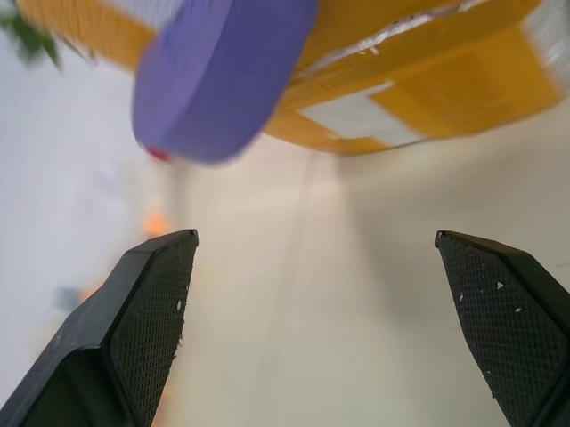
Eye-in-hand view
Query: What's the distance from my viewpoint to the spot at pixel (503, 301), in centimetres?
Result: Depth: 7.3 centimetres.
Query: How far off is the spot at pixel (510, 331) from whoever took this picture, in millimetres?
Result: 70 millimetres or so.
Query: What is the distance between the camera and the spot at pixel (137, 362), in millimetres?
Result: Its depth is about 63 millimetres.
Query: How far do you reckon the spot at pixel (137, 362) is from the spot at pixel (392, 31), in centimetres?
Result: Roughly 10.3 centimetres.
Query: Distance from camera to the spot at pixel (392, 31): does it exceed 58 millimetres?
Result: yes
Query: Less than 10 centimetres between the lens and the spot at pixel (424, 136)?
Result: no
